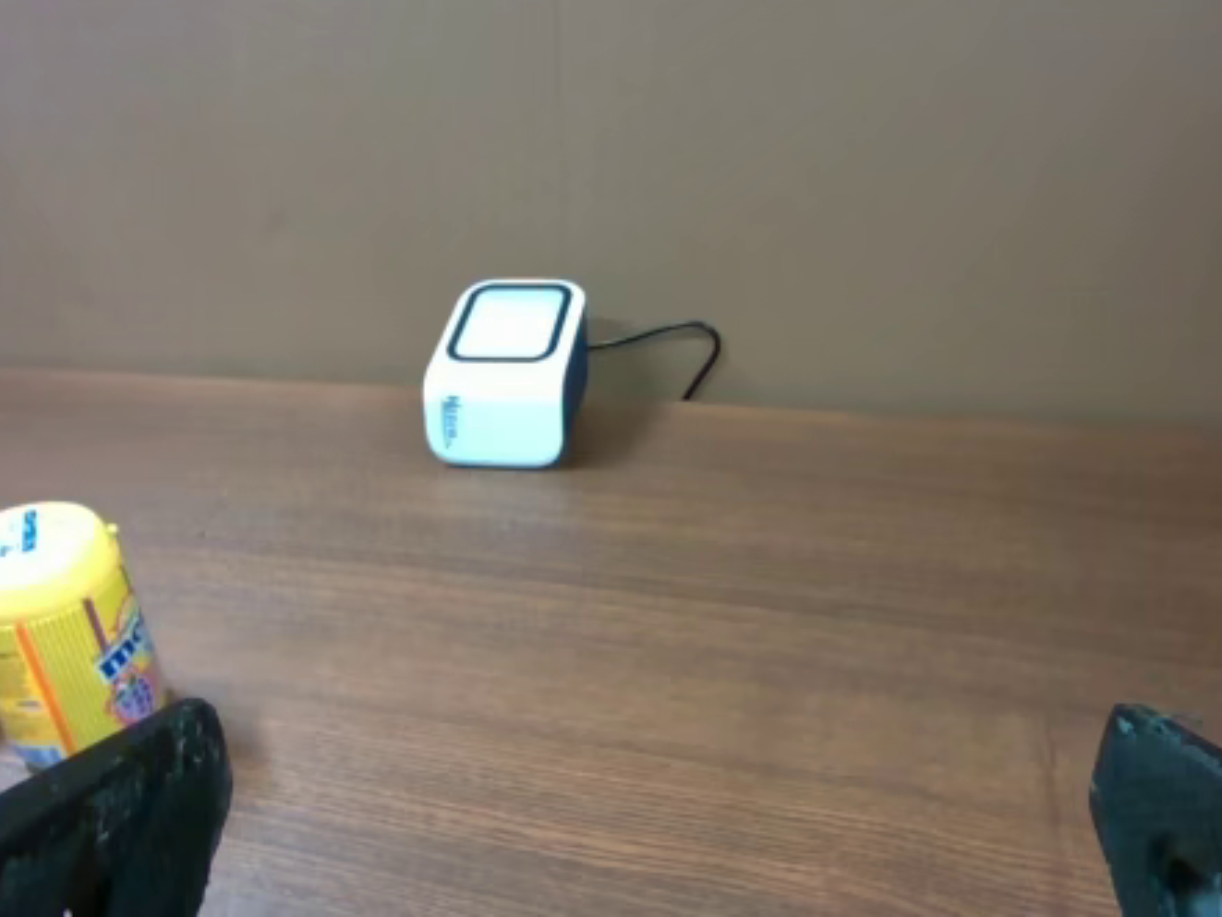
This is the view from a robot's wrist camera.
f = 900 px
Against the tin can at pixel (26, 574), is the white scanner at pixel (508, 372) positioned right or left in this shot? right
Does the white scanner at pixel (508, 372) measure more than 2 inches in width? Return a boolean. true
To get the tin can at pixel (26, 574) over to the white scanner at pixel (508, 372), would it have to move closer to the camera or farther from the camera? farther
The tin can at pixel (26, 574) doesn't move. Which direction in the frame, up or down, does the white scanner at pixel (508, 372) have to travel to reach it? down
